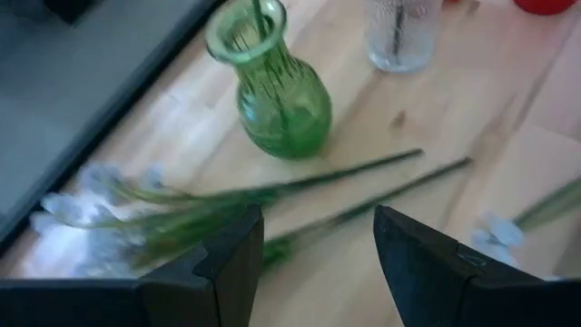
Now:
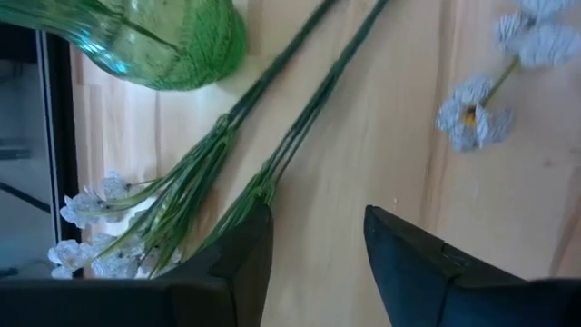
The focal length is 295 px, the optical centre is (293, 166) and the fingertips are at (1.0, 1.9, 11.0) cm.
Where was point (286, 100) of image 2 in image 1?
[326, 201]
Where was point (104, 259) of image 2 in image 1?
[98, 231]
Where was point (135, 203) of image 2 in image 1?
[149, 200]
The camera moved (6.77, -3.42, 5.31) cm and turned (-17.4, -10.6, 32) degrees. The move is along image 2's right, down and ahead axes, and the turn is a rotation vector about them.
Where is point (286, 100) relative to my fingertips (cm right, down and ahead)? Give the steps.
In image 1: (326, 201)
Lens distortion: small
Without the rotation = (326, 201) rotated by (17.4, 10.6, -32) degrees = (371, 74)
Disparity in x = 371 - 286 = 85 px
Pixels from centre = 371 - 293 = 78 px
Depth = (focal length * move right - pixels from centre * move ahead) / disparity = (295 * 6.77 - 78 * 5.31) / 85 = (1997.15 - 414.18) / 85 = 1582.97 / 85 = 18.6 cm
Right of the camera = (x - centre x) * depth / focal length = (286 - 293) * 18.6 / 295 = -0.4 cm
Down from the camera = (y - centre y) * depth / focal length = (100 - 166) * 18.6 / 295 = -4.2 cm
Offset = (right, down, depth) - fingertips = (-0.4, -4.2, 18.6) - (1.0, 1.9, 11.0) = (-1.4, -6.1, 7.6) cm
Would closing now pinch that exact spot? no
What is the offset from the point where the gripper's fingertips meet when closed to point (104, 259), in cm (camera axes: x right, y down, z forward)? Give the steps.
In image 1: (98, 231)
Lens distortion: small
Without the rotation = (98, 231) rotated by (17.4, 10.6, -32) degrees = (206, 209)
Disparity in x = 206 - 104 = 102 px
Pixels from centre = 206 - 293 = -87 px
Depth = (focal length * move right - pixels from centre * move ahead) / disparity = (295 * 6.77 - (-87) * 5.31) / 102 = (1997.15 - (-461.97)) / 102 = 2459.12 / 102 = 24.1 cm
Right of the camera: about -15.6 cm
Down from the camera: about 7.7 cm
Offset = (right, down, depth) - fingertips = (-15.6, 7.7, 24.1) - (1.0, 1.9, 11.0) = (-16.6, 5.8, 13.1) cm
Would closing now pinch that exact spot? no
